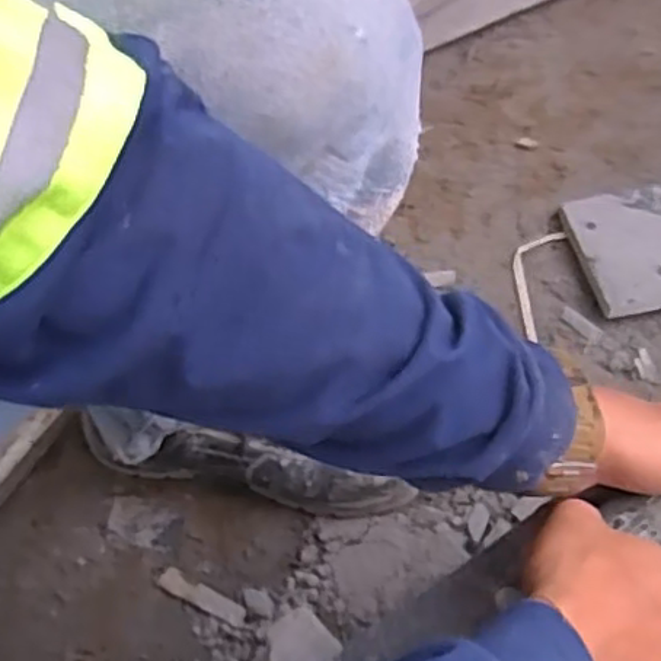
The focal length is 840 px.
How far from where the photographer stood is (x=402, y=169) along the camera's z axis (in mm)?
359

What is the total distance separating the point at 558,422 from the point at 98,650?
0.476 m

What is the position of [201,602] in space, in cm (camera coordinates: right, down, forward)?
(-10.3, 22.5, 67.8)

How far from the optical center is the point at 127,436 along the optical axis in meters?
0.595

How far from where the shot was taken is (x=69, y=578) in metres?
0.695

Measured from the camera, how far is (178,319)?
0.907ft

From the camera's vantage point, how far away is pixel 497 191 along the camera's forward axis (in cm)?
90.0

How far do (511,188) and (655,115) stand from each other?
19.2 centimetres

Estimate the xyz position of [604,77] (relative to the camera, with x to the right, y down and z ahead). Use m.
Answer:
(0.317, -0.284, 0.965)

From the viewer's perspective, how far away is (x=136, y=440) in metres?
0.593

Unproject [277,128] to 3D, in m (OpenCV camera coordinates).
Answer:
(-0.017, -0.069, 0.305)

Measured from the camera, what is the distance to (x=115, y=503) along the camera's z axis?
726mm

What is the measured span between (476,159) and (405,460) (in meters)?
0.645

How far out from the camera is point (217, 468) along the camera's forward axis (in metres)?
0.670

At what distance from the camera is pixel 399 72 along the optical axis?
33.1 cm
